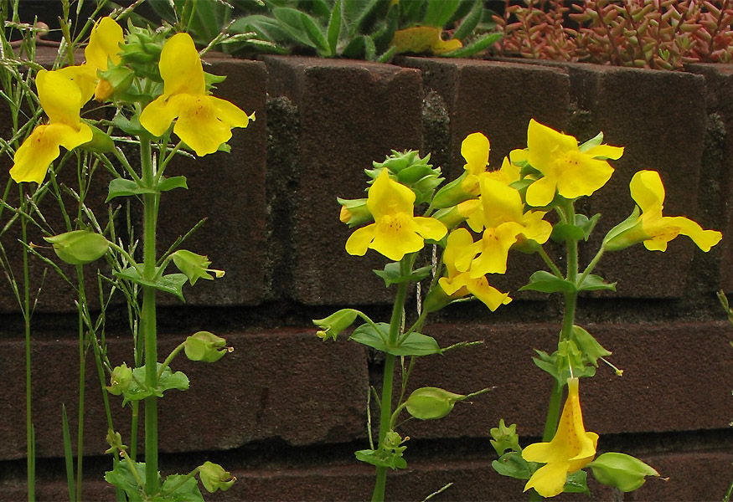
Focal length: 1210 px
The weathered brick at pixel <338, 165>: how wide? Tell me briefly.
6.5 cm, roughly.
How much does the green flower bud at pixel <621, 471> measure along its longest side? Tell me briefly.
It's 2.4 cm long.
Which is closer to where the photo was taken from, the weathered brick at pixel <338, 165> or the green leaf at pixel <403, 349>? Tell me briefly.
The green leaf is closer.
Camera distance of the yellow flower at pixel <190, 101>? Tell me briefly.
Looks like 39.5 cm.
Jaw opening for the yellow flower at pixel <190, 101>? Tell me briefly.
Maybe 3.8 cm.
